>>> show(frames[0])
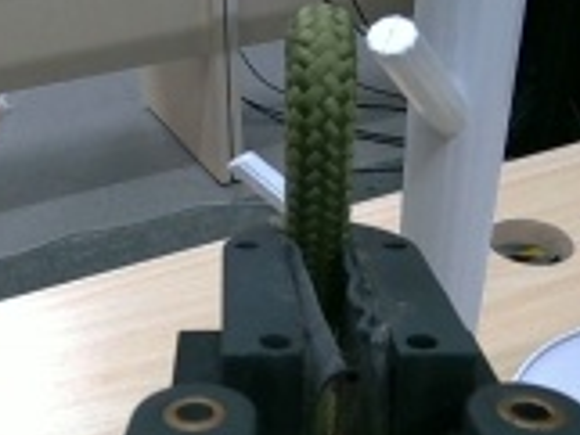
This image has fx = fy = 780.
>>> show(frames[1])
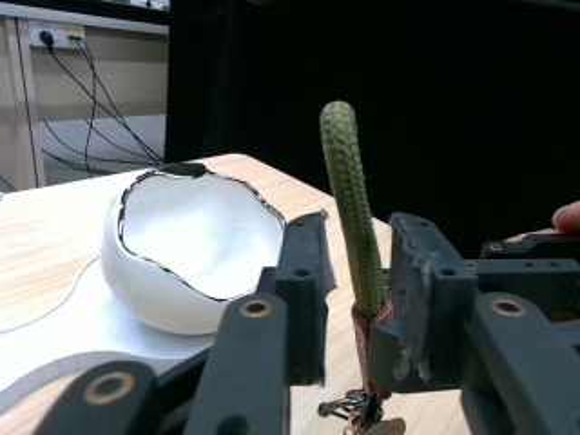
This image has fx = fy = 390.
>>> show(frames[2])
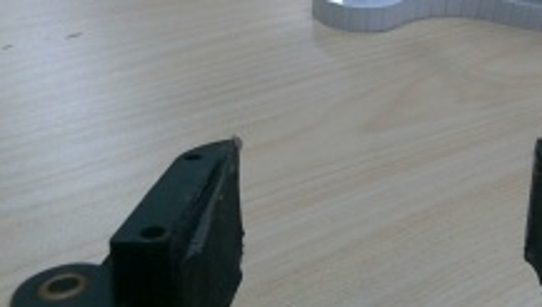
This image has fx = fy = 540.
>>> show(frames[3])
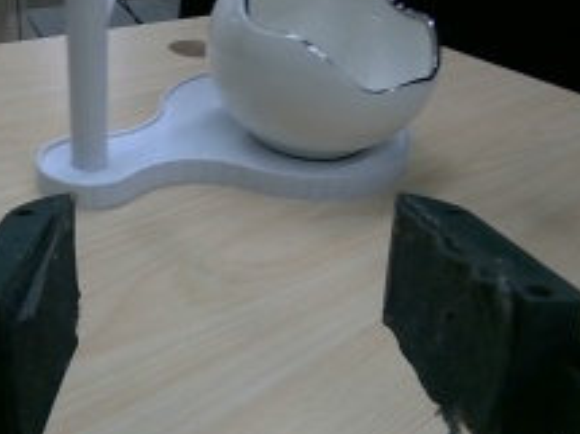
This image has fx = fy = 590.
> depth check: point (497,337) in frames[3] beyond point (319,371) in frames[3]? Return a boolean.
false
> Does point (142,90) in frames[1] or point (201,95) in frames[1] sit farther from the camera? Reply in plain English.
Between point (201,95) in frames[1] and point (142,90) in frames[1], the one that lies farther from the camera is point (142,90) in frames[1].
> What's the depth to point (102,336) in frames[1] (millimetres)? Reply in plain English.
Measured from the camera, point (102,336) in frames[1] is 287 millimeters away.
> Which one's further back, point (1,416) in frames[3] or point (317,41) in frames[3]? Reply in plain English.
Of point (1,416) in frames[3] and point (317,41) in frames[3], the one farther from the camera is point (317,41) in frames[3].
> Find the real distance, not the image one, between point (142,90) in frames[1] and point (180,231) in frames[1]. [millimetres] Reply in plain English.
The distance separating point (142,90) in frames[1] and point (180,231) in frames[1] is roughly 1606 millimeters.
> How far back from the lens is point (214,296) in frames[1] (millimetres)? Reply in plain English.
The z-distance from the camera to point (214,296) in frames[1] is 329 millimeters.
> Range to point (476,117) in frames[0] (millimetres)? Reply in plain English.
Measured from the camera, point (476,117) in frames[0] is 155 millimeters away.
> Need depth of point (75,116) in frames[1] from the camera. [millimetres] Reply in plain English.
Seen from the camera, point (75,116) in frames[1] lies at a depth of 1614 millimeters.
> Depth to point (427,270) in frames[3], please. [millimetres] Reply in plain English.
The distance between the lens and point (427,270) in frames[3] is 94 millimeters.
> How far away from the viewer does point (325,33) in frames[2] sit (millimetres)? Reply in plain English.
The distance between the lens and point (325,33) in frames[2] is 316 millimeters.
